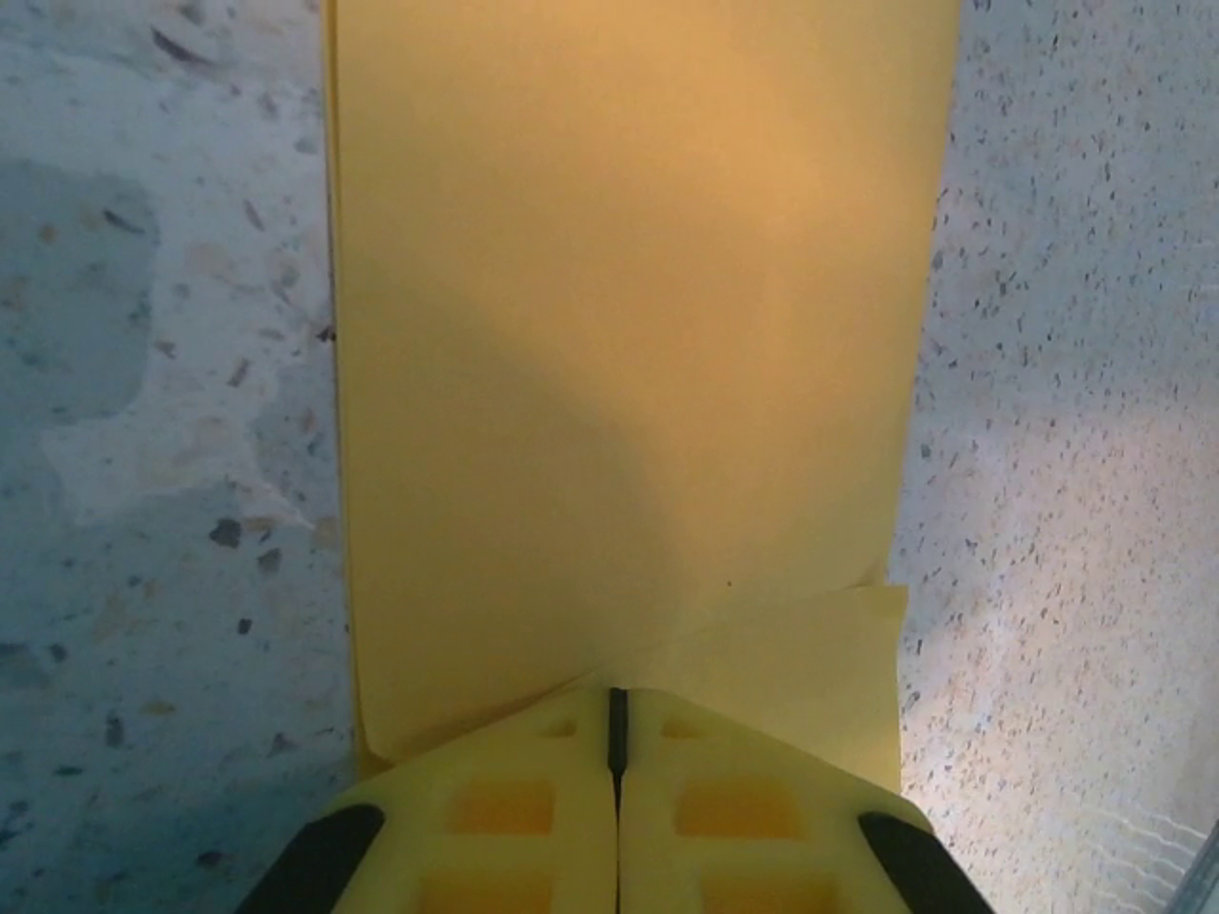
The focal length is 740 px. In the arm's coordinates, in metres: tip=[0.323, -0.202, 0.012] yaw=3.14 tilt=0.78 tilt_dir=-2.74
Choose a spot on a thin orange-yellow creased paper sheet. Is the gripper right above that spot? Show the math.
Thin orange-yellow creased paper sheet: at (633, 223)
Where the gripper would land: (601, 717)
Error right in the picture ≈ 0.005 m
Error up in the picture ≈ 0.061 m
Picture right, in the arm's axes = (cos(yaw), sin(yaw)) = (cos(3.14), sin(3.14)) = (-1.000, 0.002)
Picture up, in the arm's axes = (-sin(yaw), cos(yaw)) = (-0.002, -1.000)
Move = error right × picture right + error up × picture up = 0.005 × (-1.000, 0.002) + 0.061 × (-0.002, -1.000) = (-0.005, -0.061) m
New position = tip + move = (0.323, -0.202) + (-0.005, -0.061) = (0.318, -0.263) m
Length of the move = √((-0.005)² + (-0.061)²) = 0.061 m
Lined up (within 0.02 m)? 0.061 ≥ 0.02, so no
